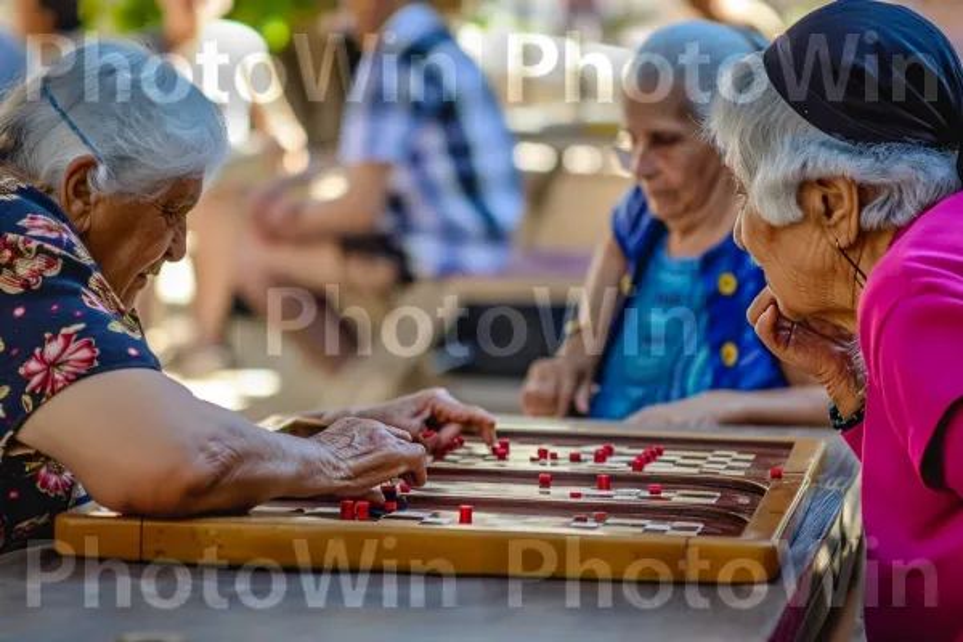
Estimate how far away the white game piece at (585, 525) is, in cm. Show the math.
Endpoints: (569, 527), (602, 525)
Physical size ≈ 4.7 cm
Size in the image = √((602 - 569)² + (527 - 525)²) = 33 px
Focal length ≈ 2860 px
Distance = focal length × physical size / size in the image = 2860 × 4.7 / 33 = 407.3 cm
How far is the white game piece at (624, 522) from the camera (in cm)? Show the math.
Endpoints: (604, 521), (649, 523)
Physical size ≈ 6.7 cm
Size in the image = √((649 - 604)² + (523 - 521)²) = 45 px
Distance = focal length × physical size / size in the image = 2860 × 6.7 / 45 = 425.8 cm
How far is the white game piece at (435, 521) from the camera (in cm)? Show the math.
Endpoints: (420, 520), (450, 520)
Physical size ≈ 4.3 cm
Size in the image = 450 - 420 = 30 px
Distance = focal length × physical size / size in the image = 2860 × 4.3 / 30 = 409.9 cm
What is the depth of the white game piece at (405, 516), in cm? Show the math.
Endpoints: (385, 514), (432, 516)
Physical size ≈ 7.1 cm
Size in the image = √((432 - 385)² + (516 - 514)²) = 47 px
Distance = focal length × physical size / size in the image = 2860 × 7.1 / 47 = 432.0 cm
